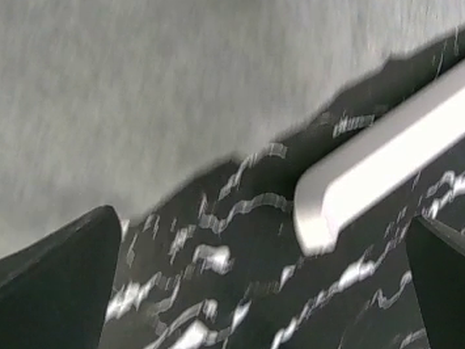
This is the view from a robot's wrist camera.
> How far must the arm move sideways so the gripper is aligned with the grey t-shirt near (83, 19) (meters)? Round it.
left 0.07 metres
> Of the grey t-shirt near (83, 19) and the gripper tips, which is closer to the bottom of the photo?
the gripper tips
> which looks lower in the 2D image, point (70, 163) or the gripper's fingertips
the gripper's fingertips
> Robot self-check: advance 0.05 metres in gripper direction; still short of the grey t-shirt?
yes
